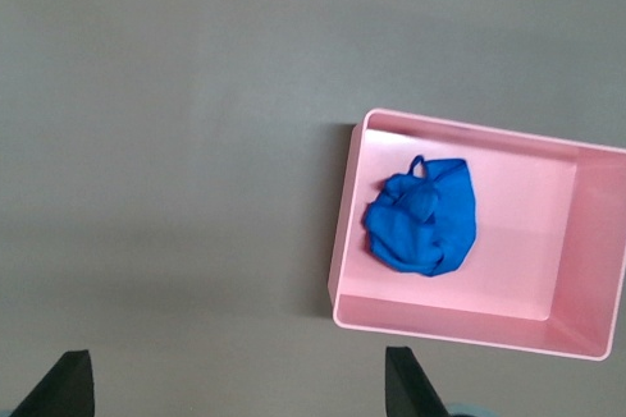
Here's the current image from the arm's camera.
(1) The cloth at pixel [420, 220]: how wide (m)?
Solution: About 0.141 metres, judging by the image.
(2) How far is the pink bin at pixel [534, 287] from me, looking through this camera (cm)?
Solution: Somewhere near 65.7 centimetres.
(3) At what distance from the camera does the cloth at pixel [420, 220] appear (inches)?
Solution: That's 23.7 inches.
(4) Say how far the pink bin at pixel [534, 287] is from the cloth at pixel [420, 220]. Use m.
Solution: I get 0.202 metres.
